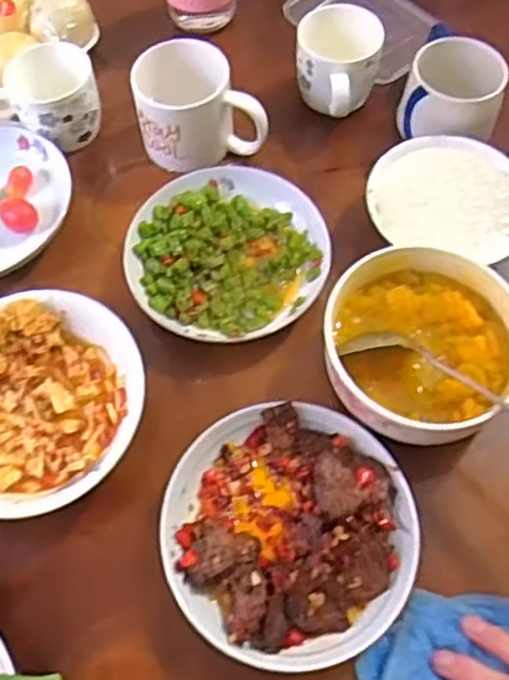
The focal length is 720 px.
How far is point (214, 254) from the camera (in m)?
0.63
